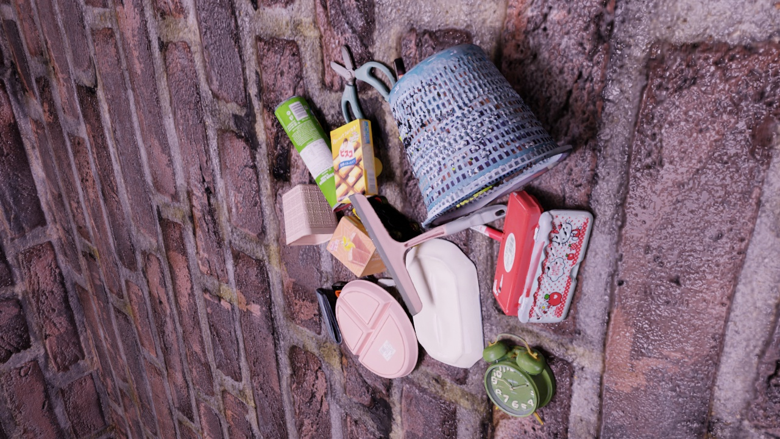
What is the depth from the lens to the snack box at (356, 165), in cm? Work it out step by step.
Edge pixels: (356, 119), (364, 194)
True size across the view ≈ 14.0 cm
Size in pixels = √((364 − 356)² + (194 − 119)²) = 75 px
Focal length ≈ 560 px
Depth = focal length × true size ÷ size in pixels = 560 × 14.0 ÷ 75 = 104.5 cm
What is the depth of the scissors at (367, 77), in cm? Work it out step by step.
Edge pixels: (345, 45), (364, 118)
True size across the view ≈ 13.5 cm
Size in pixels = √((364 − 345)² + (118 − 45)²) = 75 px
Depth = focal length × true size ÷ size in pixels = 560 × 13.5 ÷ 75 = 100.8 cm
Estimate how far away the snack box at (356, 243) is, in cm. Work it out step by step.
Edge pixels: (343, 216), (376, 274)
True size across the view ≈ 12.9 cm
Size in pixels = √((376 − 343)² + (274 − 216)²) = 67 px
Depth = focal length × true size ÷ size in pixels = 560 × 12.9 ÷ 67 = 107.8 cm
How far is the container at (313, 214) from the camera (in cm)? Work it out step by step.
Edge pixels: (309, 184), (309, 245)
True size across the view ≈ 12.7 cm
Size in pixels = 245 − 184 = 61 px
Depth = focal length × true size ÷ size in pixels = 560 × 12.7 ÷ 61 = 116.6 cm
